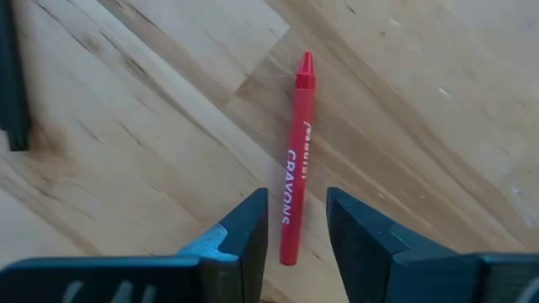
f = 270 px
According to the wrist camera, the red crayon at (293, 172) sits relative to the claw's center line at 0.9 centimetres up.
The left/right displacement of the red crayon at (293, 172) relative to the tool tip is 0.3 centimetres to the left.
